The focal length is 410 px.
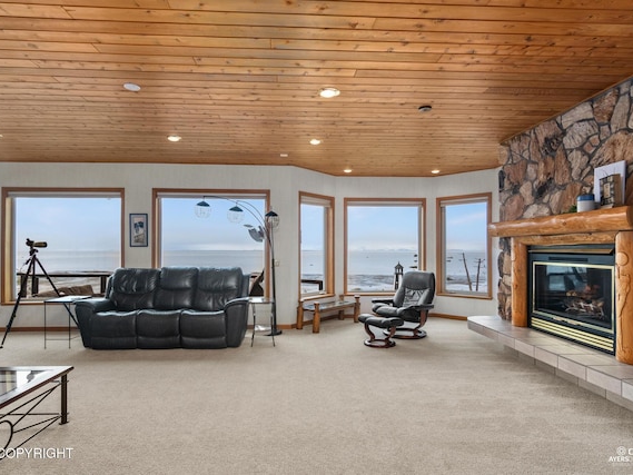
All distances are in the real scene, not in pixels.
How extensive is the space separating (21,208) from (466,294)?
7.36 metres

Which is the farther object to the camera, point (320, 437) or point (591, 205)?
point (591, 205)

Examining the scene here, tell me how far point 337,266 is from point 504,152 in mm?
3285

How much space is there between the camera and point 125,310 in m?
5.40

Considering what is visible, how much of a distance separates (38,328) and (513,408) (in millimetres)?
6302

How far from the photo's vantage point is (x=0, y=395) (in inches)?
95.6

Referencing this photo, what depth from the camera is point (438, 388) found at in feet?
12.0

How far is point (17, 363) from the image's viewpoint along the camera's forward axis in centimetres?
445

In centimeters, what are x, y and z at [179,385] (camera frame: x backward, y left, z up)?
(-369, 123, -133)

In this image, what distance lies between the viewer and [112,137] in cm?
486

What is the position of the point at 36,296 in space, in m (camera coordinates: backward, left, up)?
(-6.23, 4.28, -0.90)

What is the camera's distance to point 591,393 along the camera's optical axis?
3.54 m

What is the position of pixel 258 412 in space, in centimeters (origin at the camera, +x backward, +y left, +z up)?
(-310, 43, -131)

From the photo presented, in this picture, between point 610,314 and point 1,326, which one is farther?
point 1,326

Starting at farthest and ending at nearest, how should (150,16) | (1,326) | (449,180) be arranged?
1. (449,180)
2. (1,326)
3. (150,16)

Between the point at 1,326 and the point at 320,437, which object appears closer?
the point at 320,437

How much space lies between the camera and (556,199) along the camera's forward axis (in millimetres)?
4249

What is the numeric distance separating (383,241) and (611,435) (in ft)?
17.3

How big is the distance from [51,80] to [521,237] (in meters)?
4.71

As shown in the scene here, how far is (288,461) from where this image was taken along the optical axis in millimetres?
2392

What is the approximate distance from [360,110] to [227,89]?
1296 millimetres

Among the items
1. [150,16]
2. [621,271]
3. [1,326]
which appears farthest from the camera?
[1,326]

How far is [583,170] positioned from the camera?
3898mm
